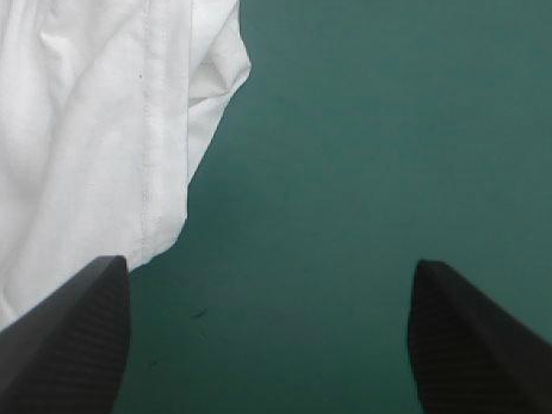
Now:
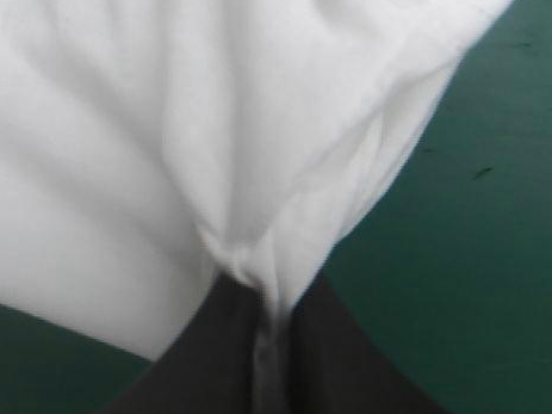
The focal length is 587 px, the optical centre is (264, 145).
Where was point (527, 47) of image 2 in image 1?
[168, 290]
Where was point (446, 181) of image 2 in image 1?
[128, 381]
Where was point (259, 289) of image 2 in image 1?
on the gripper
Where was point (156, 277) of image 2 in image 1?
out of view
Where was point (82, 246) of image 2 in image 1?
out of view
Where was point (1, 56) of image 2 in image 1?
out of view
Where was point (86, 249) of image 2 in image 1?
out of view
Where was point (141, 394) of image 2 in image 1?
on the gripper
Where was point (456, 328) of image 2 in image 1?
out of view
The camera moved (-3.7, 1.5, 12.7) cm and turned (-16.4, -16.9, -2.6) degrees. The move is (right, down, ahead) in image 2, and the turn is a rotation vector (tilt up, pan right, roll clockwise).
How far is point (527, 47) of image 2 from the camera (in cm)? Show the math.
Match in image 1: (168, 290)
Lens distortion: small
With the camera's turn undone = (168, 290) rotated by (16.4, 16.9, 2.6) degrees = (341, 117)
Disparity in x = 341 - 527 = -186 px
Pixels from centre = 341 - 264 = 77 px
Depth = (focal length * move right - pixels from centre * move ahead) / disparity = (587 * (-3.7) - 77 * 12.7) / (-186) = (-2171.9 - 977.9) / (-186) = -3149.8 / (-186) = 16.9 cm
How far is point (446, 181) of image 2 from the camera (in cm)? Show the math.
Match in image 1: (128, 381)
Lens distortion: small
With the camera's turn undone = (128, 381) rotated by (16.4, 16.9, 2.6) degrees = (302, 195)
Disparity in x = 302 - 446 = -144 px
Pixels from centre = 302 - 264 = 38 px
Depth = (focal length * move right - pixels from centre * move ahead) / disparity = (587 * (-3.7) - 38 * 12.7) / (-144) = (-2171.9 - 482.6) / (-144) = -2654.5 / (-144) = 18.4 cm
